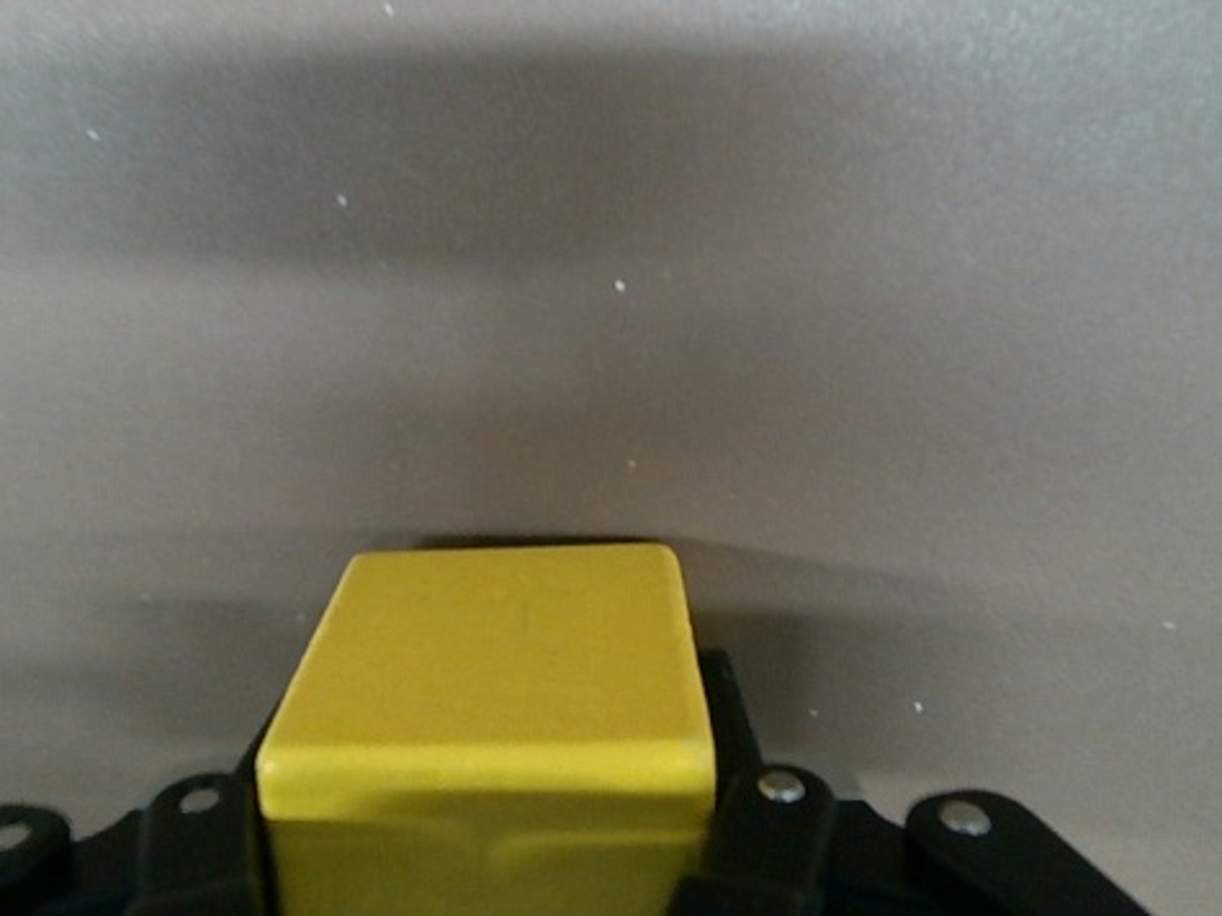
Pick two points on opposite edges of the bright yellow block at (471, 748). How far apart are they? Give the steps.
Real size: about 5.2 cm
Endpoints: (261, 748), (711, 748)
Size in the image = 711 - 261 = 450 px
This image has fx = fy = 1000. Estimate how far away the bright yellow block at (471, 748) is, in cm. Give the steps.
Depth = focal length * real size / size in the image = 1000 * 5.2 / 450 = 11.6 cm
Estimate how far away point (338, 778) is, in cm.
11.2
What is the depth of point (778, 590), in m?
0.161
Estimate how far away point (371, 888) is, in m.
0.115
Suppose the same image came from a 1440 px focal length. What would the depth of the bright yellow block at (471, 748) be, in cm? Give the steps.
Depth = focal length * real size / size in the image = 1440 * 5.2 / 450 = 16.6 cm
